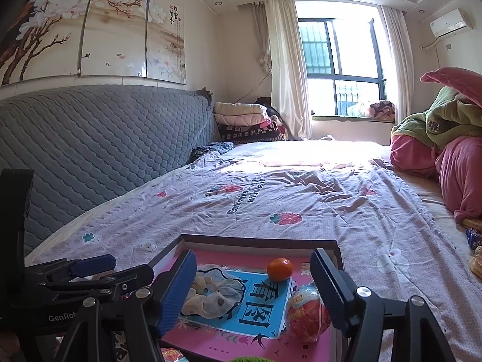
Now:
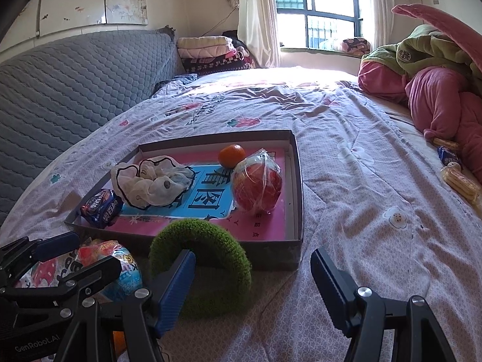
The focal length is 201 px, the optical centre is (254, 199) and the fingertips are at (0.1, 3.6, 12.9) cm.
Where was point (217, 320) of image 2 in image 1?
out of view
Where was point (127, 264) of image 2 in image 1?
out of view
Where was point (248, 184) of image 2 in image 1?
[304, 321]
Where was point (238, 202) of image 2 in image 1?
[290, 328]
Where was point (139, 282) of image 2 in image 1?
out of view
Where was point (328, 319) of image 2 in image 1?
out of view
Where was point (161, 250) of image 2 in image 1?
out of view
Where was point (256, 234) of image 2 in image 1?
[305, 356]
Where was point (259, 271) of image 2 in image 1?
out of view
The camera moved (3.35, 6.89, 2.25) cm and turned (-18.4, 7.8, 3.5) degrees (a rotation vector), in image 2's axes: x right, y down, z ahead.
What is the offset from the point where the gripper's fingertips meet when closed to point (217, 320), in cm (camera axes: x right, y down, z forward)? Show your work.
Same point in image 1: out of view, so can't triangulate
Estimated depth ≈ 12.8 cm
Right of the camera ≈ -2.8 cm
Down from the camera ≈ 9.0 cm
Offset = (right, down, depth) - fingertips = (-2.8, 9.0, 12.8) - (0.1, 3.6, 12.9) = (-2.9, 5.4, -0.1) cm
If I closed now, would that point be between the fingertips? no
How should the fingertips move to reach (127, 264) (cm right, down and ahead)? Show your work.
Same point in image 1: out of view, so can't triangulate
Estimated depth ≈ 13.0 cm
Right of the camera ≈ -10.1 cm
Down from the camera ≈ 5.2 cm
Offset = (right, down, depth) - fingertips = (-10.1, 5.2, 13.0) - (0.1, 3.6, 12.9) = (-10.2, 1.6, 0.1) cm
If I closed now, would that point be between the fingertips? no
